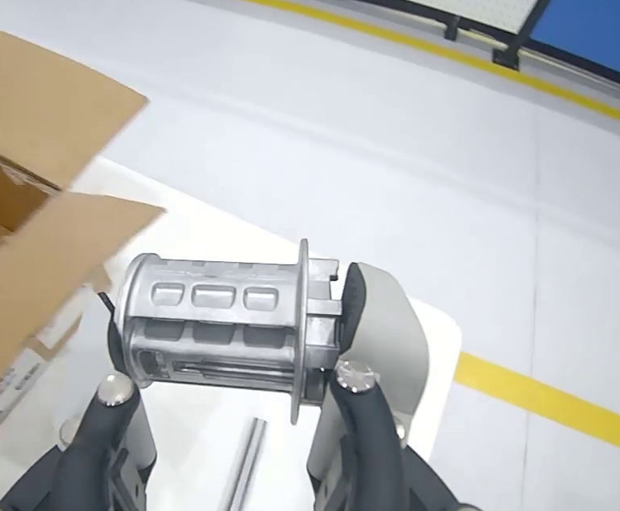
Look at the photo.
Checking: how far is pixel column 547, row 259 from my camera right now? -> about 4.7 feet
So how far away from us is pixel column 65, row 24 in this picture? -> about 5.4 feet
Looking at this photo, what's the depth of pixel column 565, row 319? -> about 4.3 feet
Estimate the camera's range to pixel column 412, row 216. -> about 4.6 feet
